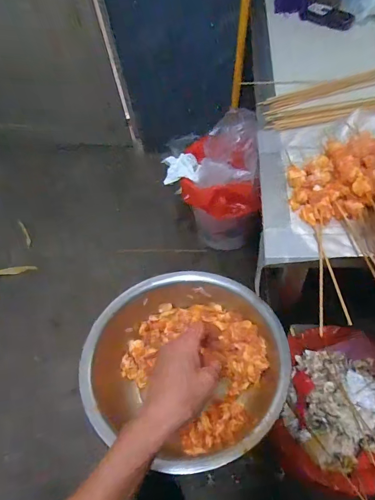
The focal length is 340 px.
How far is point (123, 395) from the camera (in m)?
0.51
